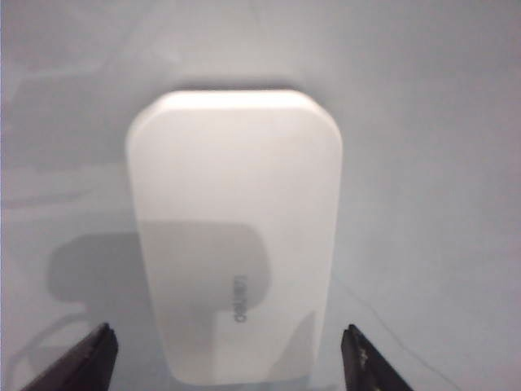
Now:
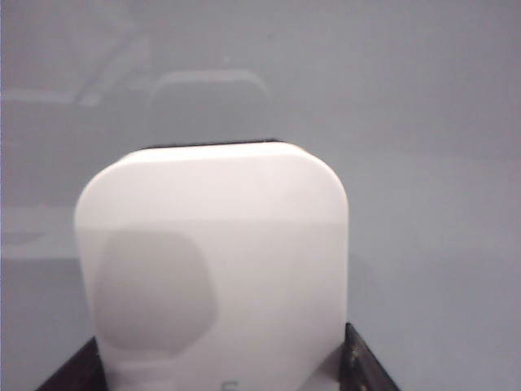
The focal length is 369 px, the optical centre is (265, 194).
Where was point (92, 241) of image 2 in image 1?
moved
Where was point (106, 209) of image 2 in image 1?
moved
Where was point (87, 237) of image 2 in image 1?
moved
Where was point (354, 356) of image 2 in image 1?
on the gripper
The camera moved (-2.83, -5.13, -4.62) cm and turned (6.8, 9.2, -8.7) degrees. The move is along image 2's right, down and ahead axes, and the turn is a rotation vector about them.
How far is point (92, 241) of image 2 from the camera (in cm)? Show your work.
In image 1: it moved, so can't triangulate
Depth by eye ~ 7.4 cm
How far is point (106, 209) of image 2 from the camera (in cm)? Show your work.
In image 1: it moved, so can't triangulate
Depth by eye ~ 7.4 cm
